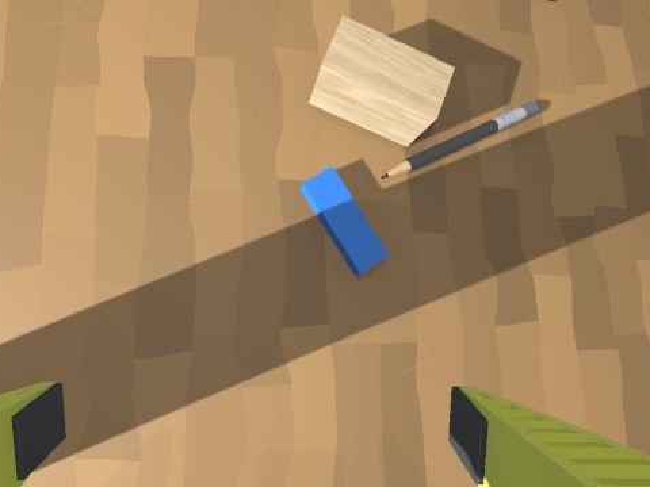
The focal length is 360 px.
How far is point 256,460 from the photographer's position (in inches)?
7.84

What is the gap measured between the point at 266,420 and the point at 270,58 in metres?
0.228

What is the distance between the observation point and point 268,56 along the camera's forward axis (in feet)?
0.778

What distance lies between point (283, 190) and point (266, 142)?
33 mm

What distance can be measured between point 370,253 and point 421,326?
0.193 ft

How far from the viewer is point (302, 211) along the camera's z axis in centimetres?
22.6

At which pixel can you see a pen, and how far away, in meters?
(463, 140), 0.248 meters

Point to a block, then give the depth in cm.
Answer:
(381, 83), 20.6 cm

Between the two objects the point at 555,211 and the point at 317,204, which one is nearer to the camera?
the point at 317,204

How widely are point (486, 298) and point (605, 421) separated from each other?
110 millimetres

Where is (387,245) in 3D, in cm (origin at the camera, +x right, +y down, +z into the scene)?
(4.0, 0.1, 23.5)

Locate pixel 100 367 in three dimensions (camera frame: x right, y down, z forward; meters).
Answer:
(-0.124, 0.068, 0.188)

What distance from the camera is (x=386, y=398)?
221 millimetres

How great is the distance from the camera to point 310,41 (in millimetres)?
246

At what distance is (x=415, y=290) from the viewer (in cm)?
23.5

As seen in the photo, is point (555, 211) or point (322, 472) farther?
point (555, 211)

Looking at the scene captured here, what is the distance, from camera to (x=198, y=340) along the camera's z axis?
20.1 cm

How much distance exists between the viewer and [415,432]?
0.726 feet
